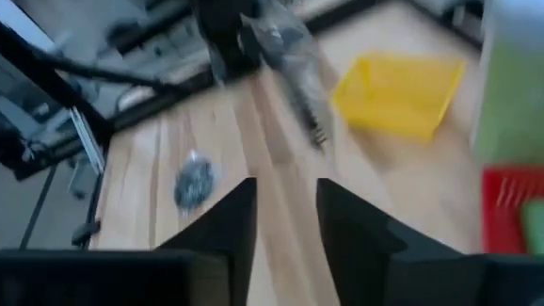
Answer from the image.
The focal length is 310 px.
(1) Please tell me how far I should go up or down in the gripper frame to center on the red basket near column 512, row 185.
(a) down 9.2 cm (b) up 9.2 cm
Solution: a
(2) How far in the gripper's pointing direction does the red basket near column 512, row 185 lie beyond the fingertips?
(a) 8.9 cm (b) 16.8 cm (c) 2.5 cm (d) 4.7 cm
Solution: b
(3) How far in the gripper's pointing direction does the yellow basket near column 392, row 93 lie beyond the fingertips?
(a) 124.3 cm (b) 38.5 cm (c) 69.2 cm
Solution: b
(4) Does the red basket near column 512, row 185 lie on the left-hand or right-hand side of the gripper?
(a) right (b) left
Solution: a
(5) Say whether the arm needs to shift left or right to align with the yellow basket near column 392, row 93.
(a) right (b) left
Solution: a
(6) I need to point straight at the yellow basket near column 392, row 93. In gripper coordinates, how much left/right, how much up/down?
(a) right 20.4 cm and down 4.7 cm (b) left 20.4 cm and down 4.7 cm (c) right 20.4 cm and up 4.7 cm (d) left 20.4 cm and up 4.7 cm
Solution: a
